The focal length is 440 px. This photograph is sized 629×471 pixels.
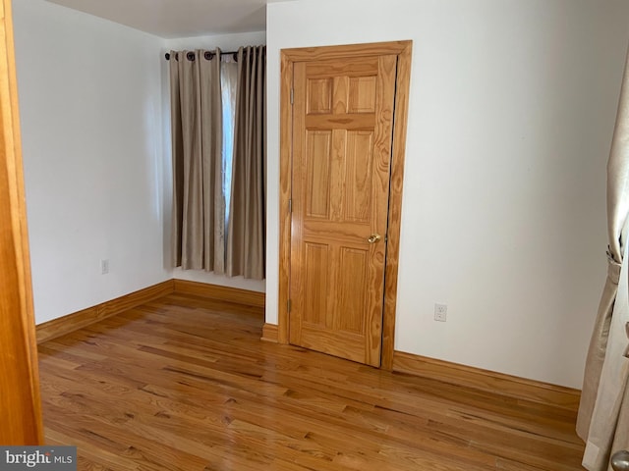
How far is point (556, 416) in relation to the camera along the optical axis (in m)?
2.59

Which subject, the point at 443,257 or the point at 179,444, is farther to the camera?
the point at 443,257

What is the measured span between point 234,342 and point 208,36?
2782 millimetres

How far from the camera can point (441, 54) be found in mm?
2670

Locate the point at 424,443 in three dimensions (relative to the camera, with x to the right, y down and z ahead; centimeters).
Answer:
(58, 109, 230)

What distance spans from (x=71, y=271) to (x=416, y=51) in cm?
307

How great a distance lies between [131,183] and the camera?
401cm

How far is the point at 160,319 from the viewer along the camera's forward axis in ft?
12.7

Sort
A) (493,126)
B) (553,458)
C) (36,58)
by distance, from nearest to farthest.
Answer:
(553,458), (493,126), (36,58)

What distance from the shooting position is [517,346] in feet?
8.98

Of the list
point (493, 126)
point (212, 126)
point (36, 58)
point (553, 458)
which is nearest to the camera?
point (553, 458)

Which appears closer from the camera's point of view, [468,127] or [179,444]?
[179,444]

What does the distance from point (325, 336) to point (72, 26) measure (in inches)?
120

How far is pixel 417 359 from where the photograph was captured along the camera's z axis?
300 centimetres

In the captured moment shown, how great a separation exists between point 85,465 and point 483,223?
2.51 metres

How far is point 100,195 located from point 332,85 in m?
2.19

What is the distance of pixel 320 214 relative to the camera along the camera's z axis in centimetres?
315

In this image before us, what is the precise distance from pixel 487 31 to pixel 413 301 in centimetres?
173

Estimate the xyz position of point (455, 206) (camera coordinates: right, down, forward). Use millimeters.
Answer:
(894, -184, 2764)

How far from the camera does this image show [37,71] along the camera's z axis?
3.11 metres

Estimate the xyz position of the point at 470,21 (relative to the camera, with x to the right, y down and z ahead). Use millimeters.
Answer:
(922, -1270, 2580)

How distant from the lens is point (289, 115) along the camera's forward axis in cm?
313
